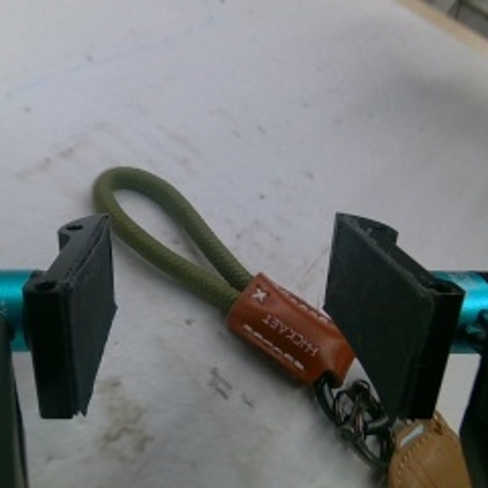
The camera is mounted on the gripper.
**Question:** Relative position in the image: is the tan tag at 425,464 right or left of the orange tag at 289,330?
**Answer:** right

**Question:** Which way in the image, up or down, should the robot move the tan tag at 425,464 to put it at the orange tag at 289,330?
**Answer:** up

**Question:** Is the orange tag at 289,330 narrow enough relative to a 40mm gripper opening? Return a boolean.
**Answer:** true

